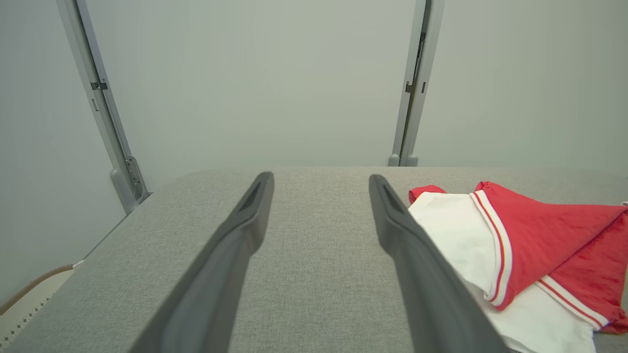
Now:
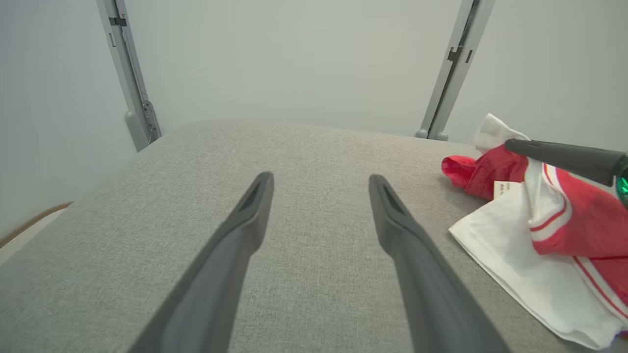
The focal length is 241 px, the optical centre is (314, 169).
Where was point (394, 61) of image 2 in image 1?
[359, 97]
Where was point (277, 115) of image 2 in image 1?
[259, 156]
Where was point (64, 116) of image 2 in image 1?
[52, 183]
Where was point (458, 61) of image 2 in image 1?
[415, 92]
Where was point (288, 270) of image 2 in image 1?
[281, 307]
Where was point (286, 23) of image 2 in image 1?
[258, 75]
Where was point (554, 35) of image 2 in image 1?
[492, 61]
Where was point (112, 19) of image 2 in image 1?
[93, 84]
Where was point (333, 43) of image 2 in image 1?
[302, 88]
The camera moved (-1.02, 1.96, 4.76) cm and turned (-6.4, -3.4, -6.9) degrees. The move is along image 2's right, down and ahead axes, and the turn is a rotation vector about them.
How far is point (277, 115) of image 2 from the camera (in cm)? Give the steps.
In image 1: (259, 156)
Lens distortion: small
Without the rotation = (259, 156) rotated by (6.4, 3.4, 6.9) degrees = (277, 123)
Parallax in y = 123 - 115 = 8 px, too small to triangulate
Depth by eye: about 82.8 cm
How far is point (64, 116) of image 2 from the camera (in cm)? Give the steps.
In image 1: (52, 183)
Lens distortion: too large to triangulate
Depth by eye: about 51.5 cm
